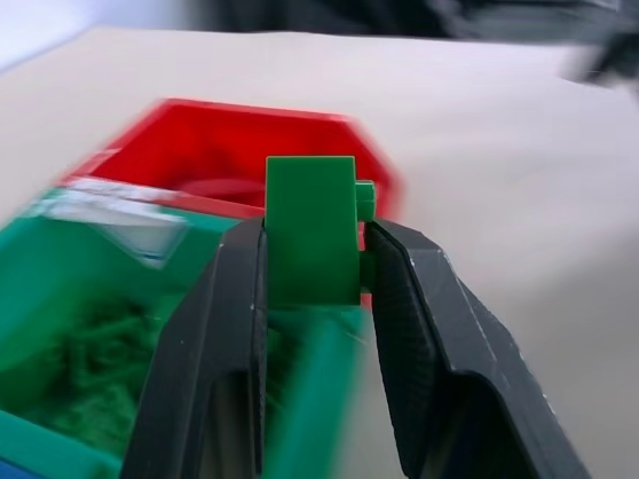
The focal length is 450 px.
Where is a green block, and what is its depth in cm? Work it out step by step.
Location: (312, 229)
Edge pixels: (319, 156), (319, 304)
Size in the image = 304 - 156 = 148 px
Real size ≈ 3.1 cm
Distance = focal length · real size / size in the image = 450 · 3.1 / 148 = 9.4 cm
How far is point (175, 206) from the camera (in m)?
0.231
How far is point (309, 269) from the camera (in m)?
0.090
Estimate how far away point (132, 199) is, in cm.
23.7
